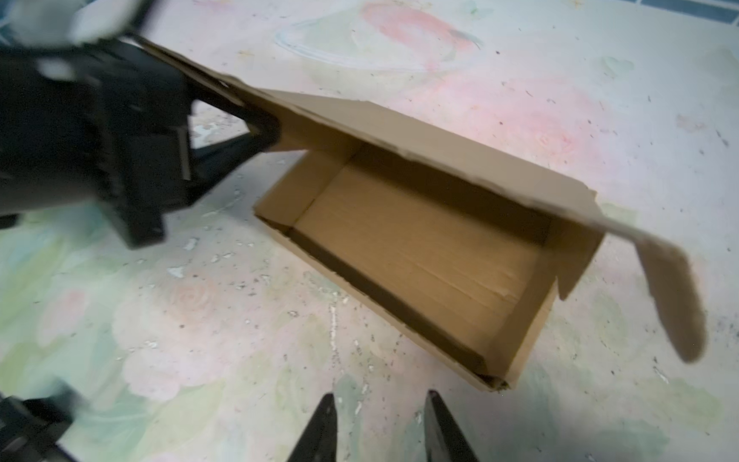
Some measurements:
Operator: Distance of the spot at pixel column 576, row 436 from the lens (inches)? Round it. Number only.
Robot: 7
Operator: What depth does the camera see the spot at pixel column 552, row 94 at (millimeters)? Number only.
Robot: 333
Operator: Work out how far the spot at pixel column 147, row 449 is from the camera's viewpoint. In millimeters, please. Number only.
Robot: 189
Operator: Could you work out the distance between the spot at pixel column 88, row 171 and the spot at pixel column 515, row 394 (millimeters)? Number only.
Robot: 258
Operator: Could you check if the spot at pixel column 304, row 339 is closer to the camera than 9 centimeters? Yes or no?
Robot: No
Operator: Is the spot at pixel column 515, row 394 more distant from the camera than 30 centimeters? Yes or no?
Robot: No
